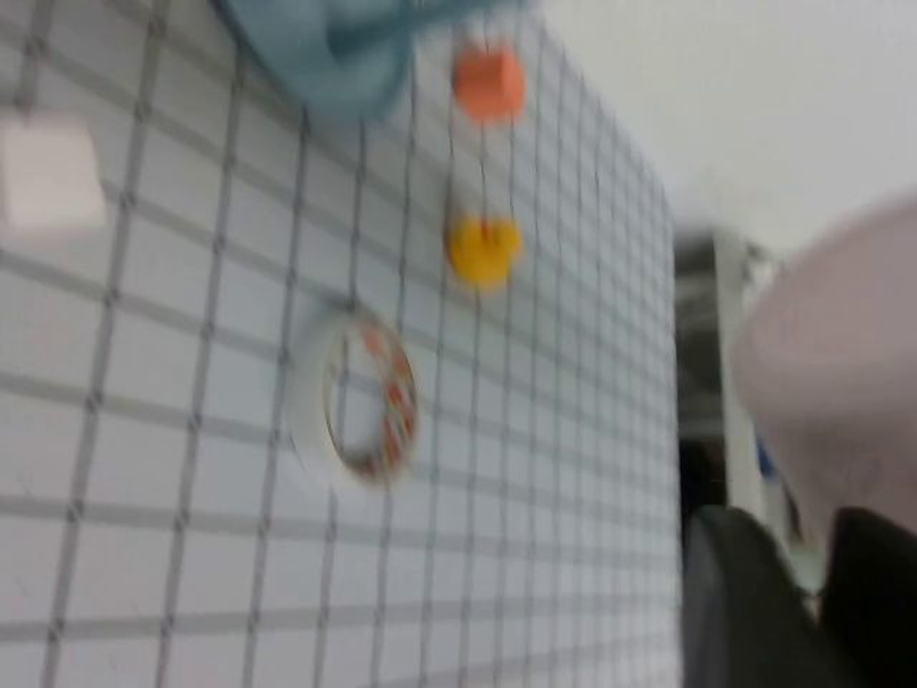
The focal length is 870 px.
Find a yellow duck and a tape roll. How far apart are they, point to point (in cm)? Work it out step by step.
Yellow duck: pixel (485, 247), depth ~ 54.2 cm
Tape roll: pixel (351, 472), depth ~ 40.6 cm
Offset across the image ~ 13.8 cm
Depth offset = 54.2 - 40.6 = 13.6 cm
Total distance = sqrt(offset across the image**2 + depth offset**2) = sqrt(13.8**2 + 13.6**2) = 19.4 cm
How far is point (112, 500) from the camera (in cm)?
31.1
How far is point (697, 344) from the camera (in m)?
1.251
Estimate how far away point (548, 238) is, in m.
0.709
